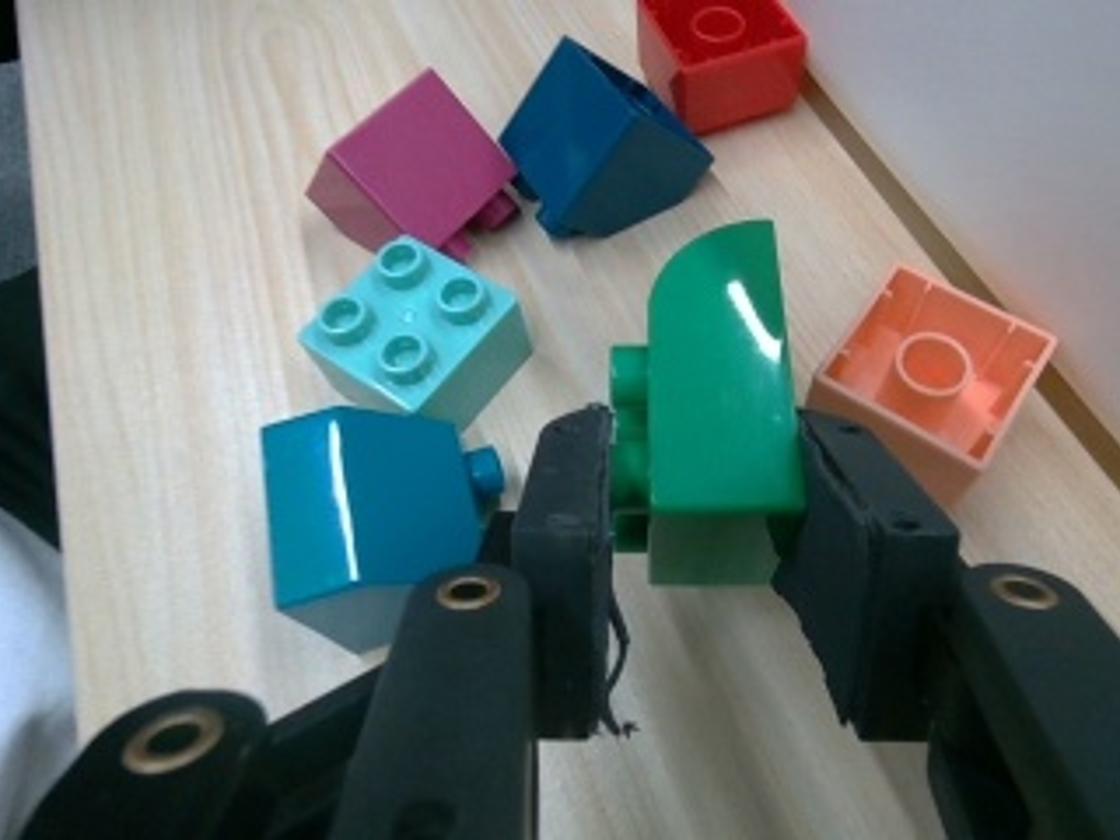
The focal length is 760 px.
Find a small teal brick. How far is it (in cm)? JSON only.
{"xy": [414, 341], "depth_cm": 14.1}
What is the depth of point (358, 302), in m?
0.145
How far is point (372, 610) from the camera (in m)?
0.120
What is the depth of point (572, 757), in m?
0.125
